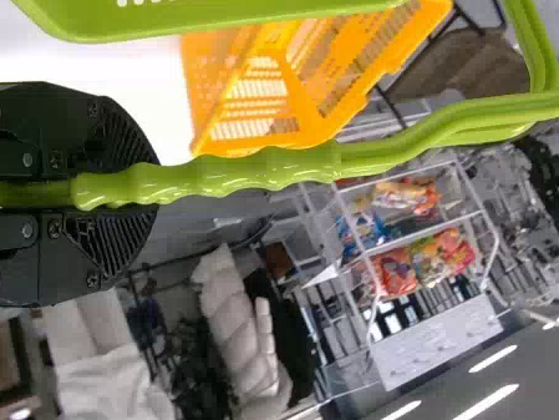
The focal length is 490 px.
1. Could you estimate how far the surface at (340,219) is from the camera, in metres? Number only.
2.101
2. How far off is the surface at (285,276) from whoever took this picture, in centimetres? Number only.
442.3
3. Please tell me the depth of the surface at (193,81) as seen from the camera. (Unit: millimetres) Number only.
762
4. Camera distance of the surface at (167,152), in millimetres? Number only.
1107
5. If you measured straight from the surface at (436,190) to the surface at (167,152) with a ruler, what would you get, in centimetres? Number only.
156.6
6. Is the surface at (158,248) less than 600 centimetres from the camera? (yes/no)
yes
